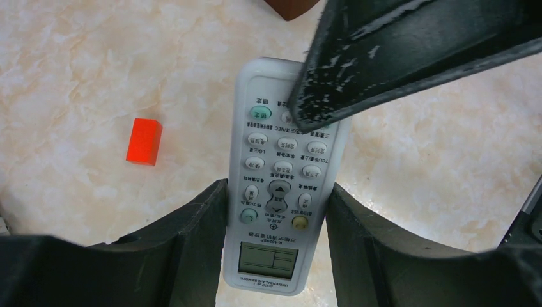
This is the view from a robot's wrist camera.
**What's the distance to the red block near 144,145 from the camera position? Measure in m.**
~0.307 m

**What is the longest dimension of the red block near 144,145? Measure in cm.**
~5.2 cm

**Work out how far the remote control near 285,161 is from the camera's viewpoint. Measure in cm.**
~12.0 cm

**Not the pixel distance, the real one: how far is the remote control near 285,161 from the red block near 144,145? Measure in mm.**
~241 mm

